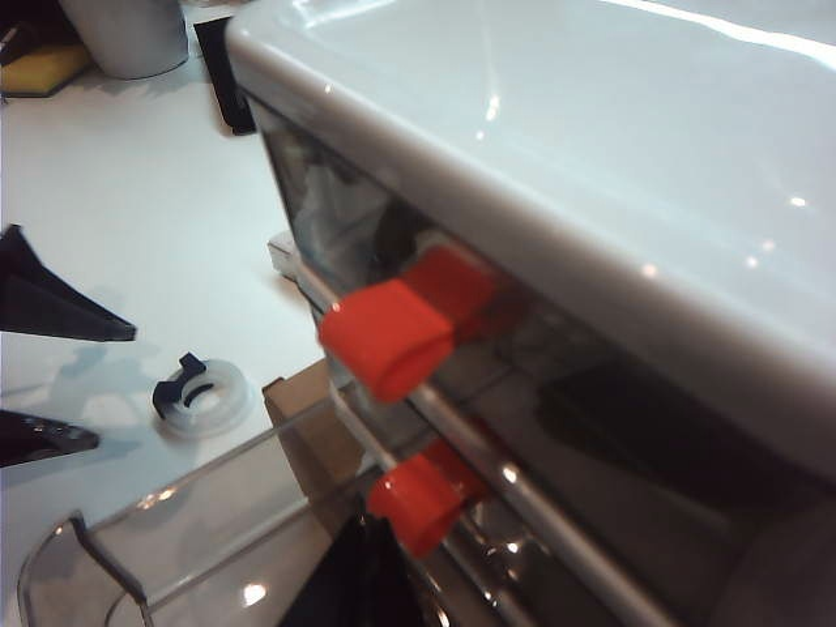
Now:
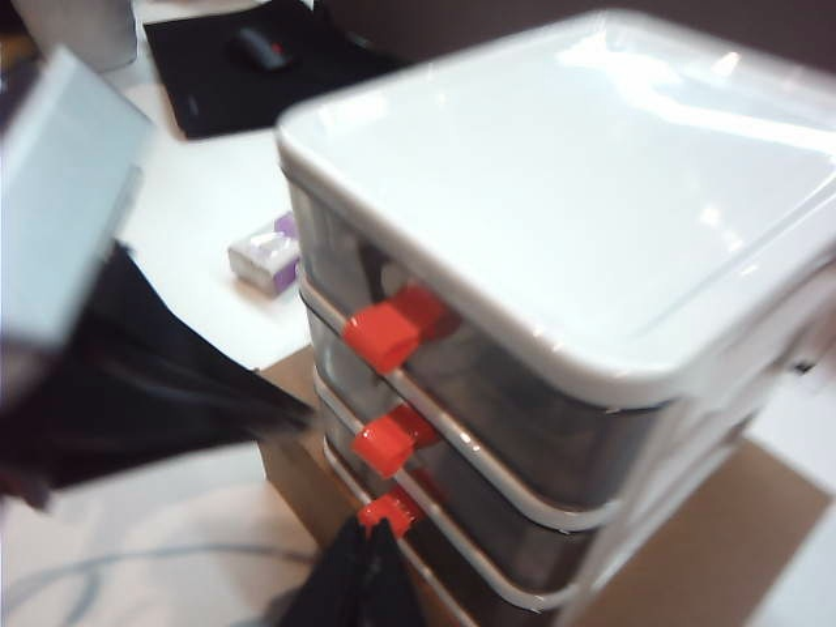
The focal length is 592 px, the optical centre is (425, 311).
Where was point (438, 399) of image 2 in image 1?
[497, 439]
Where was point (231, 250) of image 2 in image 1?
[271, 243]
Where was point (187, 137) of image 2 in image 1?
[235, 133]
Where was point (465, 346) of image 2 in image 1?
[539, 350]
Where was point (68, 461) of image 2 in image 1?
out of view
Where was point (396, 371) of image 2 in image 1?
[424, 392]
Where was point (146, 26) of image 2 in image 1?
[197, 26]
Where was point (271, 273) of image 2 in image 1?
hidden
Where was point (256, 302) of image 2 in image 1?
[301, 302]
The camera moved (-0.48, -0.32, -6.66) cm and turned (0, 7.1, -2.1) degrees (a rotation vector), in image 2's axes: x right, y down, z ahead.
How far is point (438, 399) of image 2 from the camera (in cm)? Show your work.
Match in image 1: (497, 439)
Lens distortion: small
With the camera's turn undone = (497, 439) rotated by (0, -7.1, 2.1) degrees = (419, 439)
Parallax in y = 439 - 399 = 40 px
Pixels from centre = 439 - 311 = 128 px
Depth = (focal length × move down - pixels from centre × move ahead) / parallax = (592 × (-0.32) - 128 × (-6.66)) / 40 = (-189.44 - (-852.48)) / 40 = 663.04 / 40 = 16.6 cm
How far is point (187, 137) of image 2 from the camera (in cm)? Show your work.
Match in image 1: (235, 133)
Lens distortion: small
With the camera's turn undone = (235, 133) rotated by (0, -7.1, 2.1) degrees = (157, 116)
Parallax in x = 157 - 187 = -30 px
Pixels from centre = 157 - 425 = -268 px
Depth = (focal length × move right - pixels from centre × move ahead) / parallax = (592 × (-0.48) - (-268) × (-6.66)) / (-30) = (-284.16 - 1784.88) / (-30) = -2069.04 / (-30) = 69.0 cm
